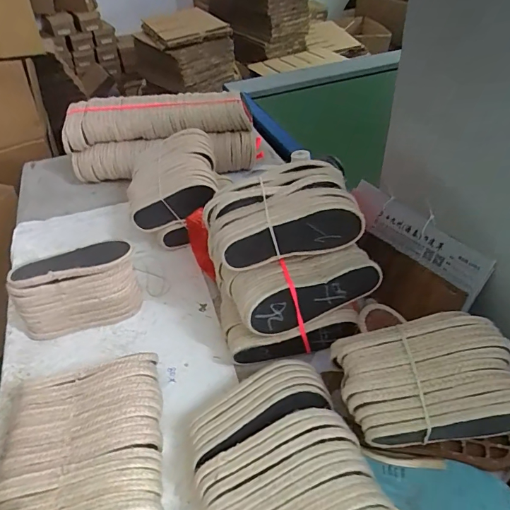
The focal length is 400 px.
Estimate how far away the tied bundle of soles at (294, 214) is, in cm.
51.3
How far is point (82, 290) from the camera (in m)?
0.566
